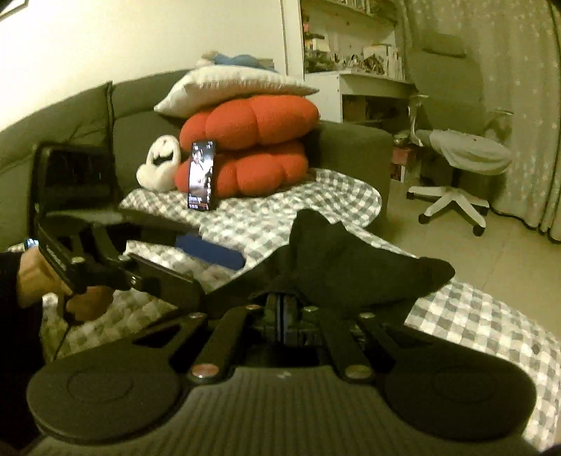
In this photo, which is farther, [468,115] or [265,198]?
[468,115]

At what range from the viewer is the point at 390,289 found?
0.872 ft

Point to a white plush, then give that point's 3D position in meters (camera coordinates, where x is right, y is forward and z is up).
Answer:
[160,165], at (-0.362, 0.694, 0.201)

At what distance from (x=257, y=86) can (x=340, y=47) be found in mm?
1250

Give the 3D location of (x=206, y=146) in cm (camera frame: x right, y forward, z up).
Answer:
(-16.6, 53.1, 19.0)

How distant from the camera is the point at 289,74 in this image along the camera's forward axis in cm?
120.6

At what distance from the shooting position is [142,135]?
0.719 m

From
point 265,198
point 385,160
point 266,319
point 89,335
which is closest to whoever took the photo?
point 266,319

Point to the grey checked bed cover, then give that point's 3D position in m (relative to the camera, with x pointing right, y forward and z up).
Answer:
(491, 326), at (0.238, 0.209, -0.107)

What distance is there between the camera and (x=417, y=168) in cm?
166.7

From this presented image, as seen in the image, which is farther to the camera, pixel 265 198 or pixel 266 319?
pixel 265 198

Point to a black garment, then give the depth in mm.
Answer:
(354,260), 309 mm

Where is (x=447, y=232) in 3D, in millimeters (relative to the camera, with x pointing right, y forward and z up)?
(819, 1101, 5)

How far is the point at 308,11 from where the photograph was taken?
1.097 m

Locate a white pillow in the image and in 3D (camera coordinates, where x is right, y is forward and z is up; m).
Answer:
(231, 88), at (-0.118, 0.535, 0.340)

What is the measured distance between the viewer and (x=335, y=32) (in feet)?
4.211

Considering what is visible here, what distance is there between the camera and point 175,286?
136 mm

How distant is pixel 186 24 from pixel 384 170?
1.020m

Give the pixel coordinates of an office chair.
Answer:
(463, 165)

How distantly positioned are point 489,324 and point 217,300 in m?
0.320

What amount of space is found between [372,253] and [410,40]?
1.863 m

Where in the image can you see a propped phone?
(202, 175)

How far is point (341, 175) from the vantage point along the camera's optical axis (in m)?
0.637
